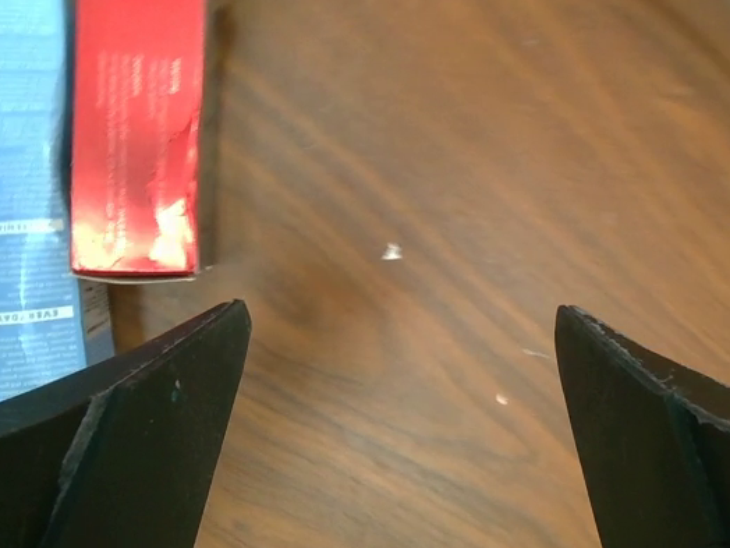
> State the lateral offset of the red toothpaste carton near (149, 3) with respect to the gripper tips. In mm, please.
90 left
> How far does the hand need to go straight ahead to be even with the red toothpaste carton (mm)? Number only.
107
